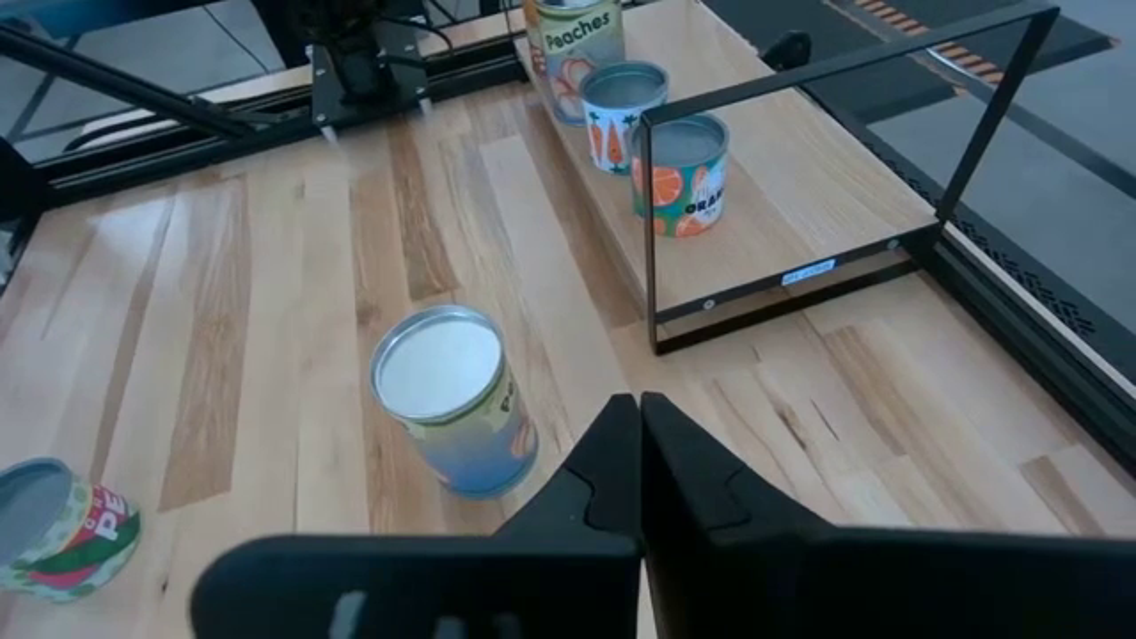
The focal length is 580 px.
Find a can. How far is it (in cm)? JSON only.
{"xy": [444, 384], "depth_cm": 28.1}
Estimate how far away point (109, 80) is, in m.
0.539
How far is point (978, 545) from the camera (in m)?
0.035
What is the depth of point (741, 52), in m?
0.535
